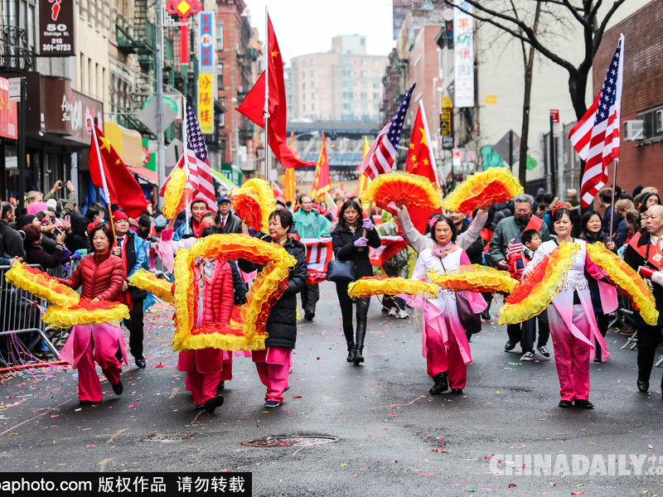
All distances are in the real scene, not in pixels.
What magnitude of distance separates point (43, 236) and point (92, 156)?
1293 millimetres

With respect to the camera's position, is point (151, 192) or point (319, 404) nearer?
point (319, 404)

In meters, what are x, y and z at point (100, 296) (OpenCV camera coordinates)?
(-2.27, 0.47, 8.59)

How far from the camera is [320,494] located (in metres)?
5.36

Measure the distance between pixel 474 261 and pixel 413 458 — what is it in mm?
6750

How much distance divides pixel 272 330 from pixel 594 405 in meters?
3.07

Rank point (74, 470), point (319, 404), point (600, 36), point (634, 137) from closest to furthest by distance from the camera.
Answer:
point (74, 470) < point (319, 404) < point (600, 36) < point (634, 137)

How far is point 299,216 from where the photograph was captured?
53.5ft

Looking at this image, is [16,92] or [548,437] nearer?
[548,437]

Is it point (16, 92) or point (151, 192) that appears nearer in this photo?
point (16, 92)

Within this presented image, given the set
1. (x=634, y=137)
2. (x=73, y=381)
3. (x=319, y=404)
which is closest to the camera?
(x=319, y=404)

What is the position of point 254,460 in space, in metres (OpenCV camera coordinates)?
(-0.54, 1.49, 6.13)

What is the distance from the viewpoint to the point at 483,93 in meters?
53.2

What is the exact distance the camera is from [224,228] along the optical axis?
1288cm

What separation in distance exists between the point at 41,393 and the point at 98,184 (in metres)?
3.28

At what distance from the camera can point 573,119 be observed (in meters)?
50.6

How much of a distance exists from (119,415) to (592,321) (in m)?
4.39

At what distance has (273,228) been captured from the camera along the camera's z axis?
27.4 feet

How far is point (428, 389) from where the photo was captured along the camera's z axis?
28.9 feet

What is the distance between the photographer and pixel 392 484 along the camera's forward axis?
18.2ft

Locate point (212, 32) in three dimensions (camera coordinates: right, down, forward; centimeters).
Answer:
(-705, -1281, 5169)

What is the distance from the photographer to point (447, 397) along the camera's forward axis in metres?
8.43

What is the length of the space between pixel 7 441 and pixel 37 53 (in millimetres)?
18933
